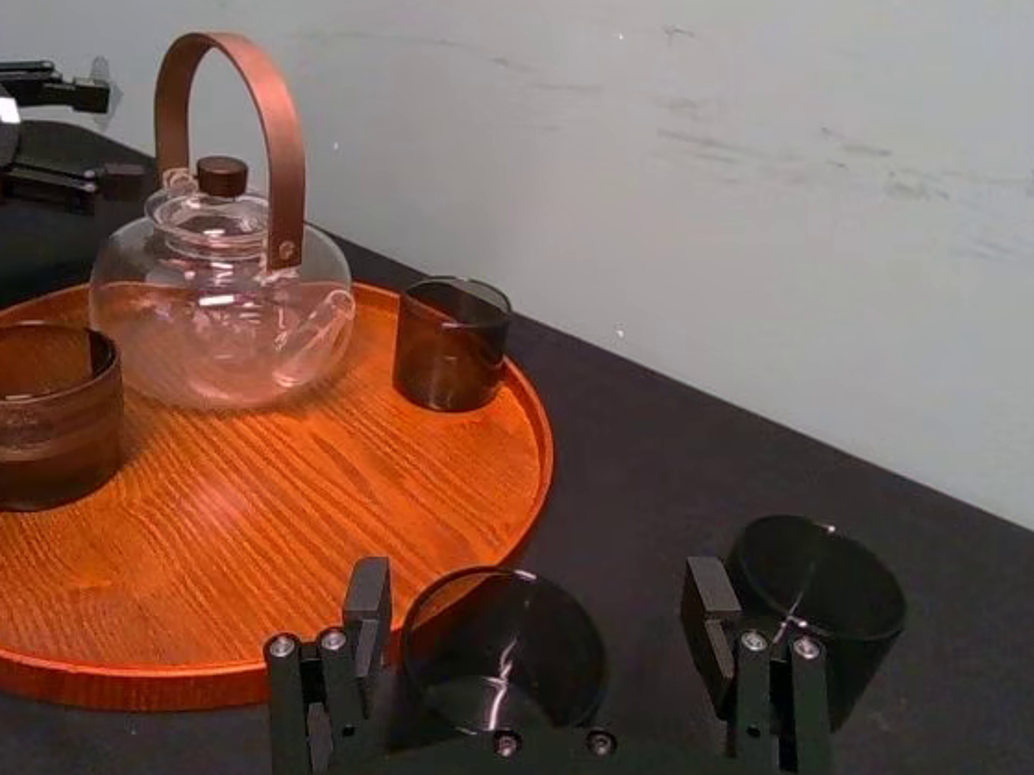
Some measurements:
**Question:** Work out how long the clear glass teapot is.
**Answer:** Around 17.8 centimeters, longest side.

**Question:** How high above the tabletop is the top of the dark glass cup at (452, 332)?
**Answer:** Its top is 6.2 centimeters up.

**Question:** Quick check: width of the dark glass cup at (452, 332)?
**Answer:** I'd put it at 6.3 centimeters.

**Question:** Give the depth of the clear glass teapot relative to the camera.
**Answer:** Maybe 36.9 centimeters.

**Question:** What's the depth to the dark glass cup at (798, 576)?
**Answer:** The camera is 31.4 centimeters from the dark glass cup at (798, 576).

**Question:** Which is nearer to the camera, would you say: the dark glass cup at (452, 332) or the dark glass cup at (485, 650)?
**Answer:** The dark glass cup at (485, 650), it seems.

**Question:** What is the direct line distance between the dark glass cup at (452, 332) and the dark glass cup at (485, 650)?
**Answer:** They're about 18.2 centimeters apart.

